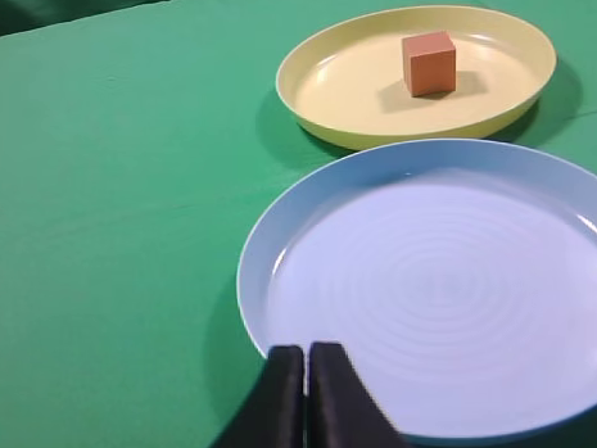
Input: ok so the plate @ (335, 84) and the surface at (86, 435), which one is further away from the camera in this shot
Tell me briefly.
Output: The plate @ (335, 84) is more distant.
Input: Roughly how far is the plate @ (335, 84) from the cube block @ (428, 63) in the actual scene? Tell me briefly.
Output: ~0.077 m
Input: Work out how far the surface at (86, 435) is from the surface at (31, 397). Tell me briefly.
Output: Somewhere around 0.042 m.
